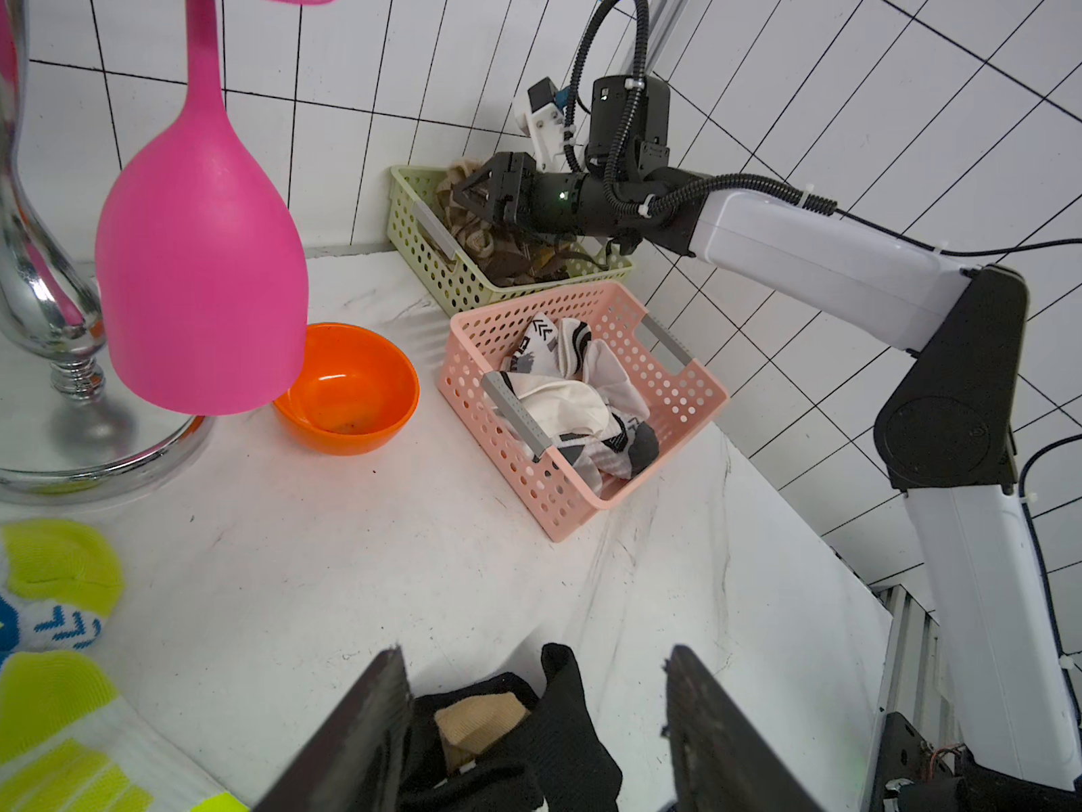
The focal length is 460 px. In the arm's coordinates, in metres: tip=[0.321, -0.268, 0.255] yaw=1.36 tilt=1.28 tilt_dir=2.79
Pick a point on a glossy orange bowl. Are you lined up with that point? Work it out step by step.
Glossy orange bowl: pixel (346, 407)
Going straight down, the gripper lands at: (337, 805)
Error right in the image: about -0.061 m
Error up in the image: about 0.241 m
Image right, in the arm's axes = (cos(yaw), sin(yaw)) = (cos(1.36), sin(1.36)) = (0.209, 0.978)
Image up, in the arm's axes = (-sin(yaw), cos(yaw)) = (-0.978, 0.209)
Move = error right * image right + error up * image up = -0.061 * (0.209, 0.978) + 0.241 * (-0.978, 0.209) = (-0.248, -0.009) m
New position = tip + move = (0.321, -0.268) + (-0.248, -0.009) = (0.073, -0.277) m
Distance to move = sqrt((-0.248)^2 + (-0.009)^2) = 0.248 m
Lined up (within 0.02 m)? 0.248 >= 0.02, so no
